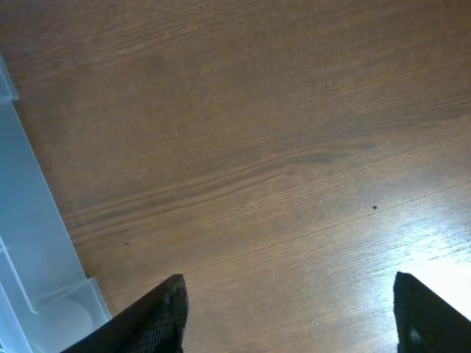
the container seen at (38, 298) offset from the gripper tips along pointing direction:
18 cm.
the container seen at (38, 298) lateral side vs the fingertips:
Left.
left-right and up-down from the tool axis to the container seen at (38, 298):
Left: 27 cm, down: 19 cm.
